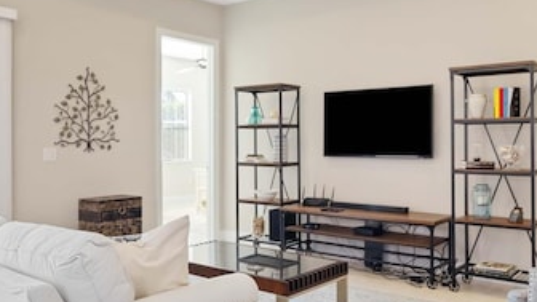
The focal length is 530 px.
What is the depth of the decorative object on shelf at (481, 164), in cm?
458.2
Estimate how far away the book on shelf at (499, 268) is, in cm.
442.2
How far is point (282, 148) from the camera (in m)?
6.12
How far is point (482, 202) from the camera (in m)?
4.62
